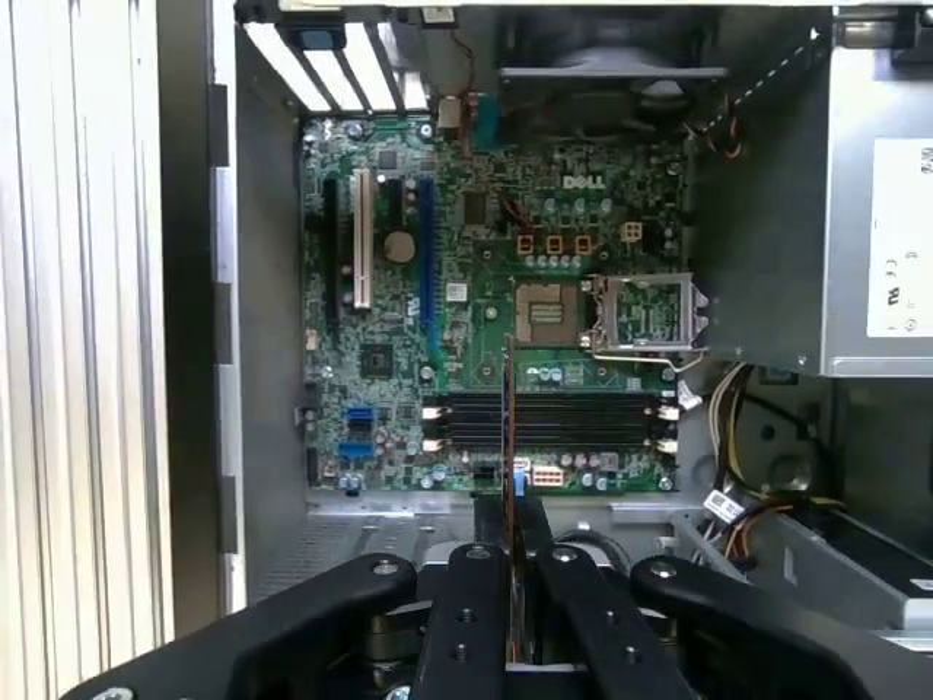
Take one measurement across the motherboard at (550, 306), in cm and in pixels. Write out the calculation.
Actual size ≈ 24.3 cm
Endpoints: (305, 303), (683, 309)
Apparent size = √((683 - 305)² + (309 - 303)²) = 378 px
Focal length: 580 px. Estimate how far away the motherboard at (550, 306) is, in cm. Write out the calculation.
Distance = focal length × actual size / apparent size = 580 × 24.3 / 378 = 37.3 cm
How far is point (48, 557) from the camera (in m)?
0.410
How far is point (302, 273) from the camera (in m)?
0.377
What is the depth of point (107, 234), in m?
0.390
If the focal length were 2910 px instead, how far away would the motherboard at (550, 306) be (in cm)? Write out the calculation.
Distance = focal length × actual size / apparent size = 2910 × 24.3 / 378 = 187.1 cm
